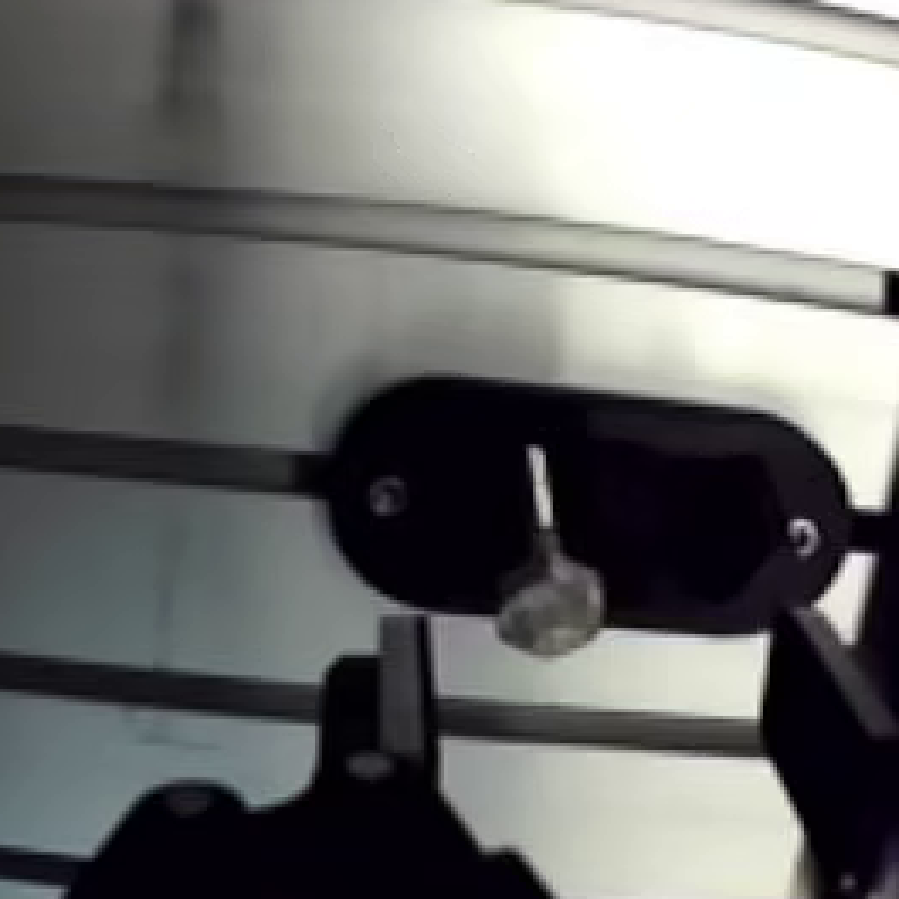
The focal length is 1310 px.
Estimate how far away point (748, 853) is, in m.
0.28
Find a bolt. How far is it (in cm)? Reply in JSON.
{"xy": [547, 564], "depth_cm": 20.7}
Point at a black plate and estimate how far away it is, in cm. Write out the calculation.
Pixel: (710, 530)
Edges: (323, 485), (851, 527)
Apparent size = sqrt((851 - 323)**2 + (527 - 485)**2) = 530 px
Actual size ~ 10.5 cm
Distance = focal length * actual size / apparent size = 1310 * 10.5 / 530 = 26.0 cm
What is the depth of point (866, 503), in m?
0.26
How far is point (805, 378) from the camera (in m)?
0.25
